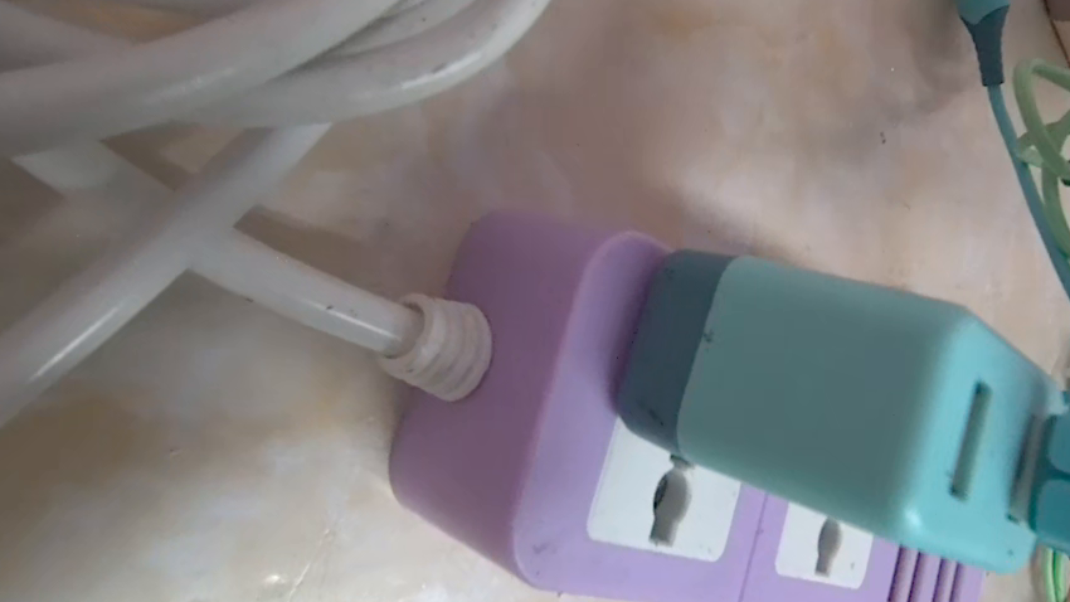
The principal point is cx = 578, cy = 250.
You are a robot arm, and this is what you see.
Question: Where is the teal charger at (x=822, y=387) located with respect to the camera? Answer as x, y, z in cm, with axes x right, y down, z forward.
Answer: 2.6, 1.8, 9.7

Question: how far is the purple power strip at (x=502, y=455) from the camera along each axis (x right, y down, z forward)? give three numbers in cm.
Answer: -1.3, 3.0, 11.4

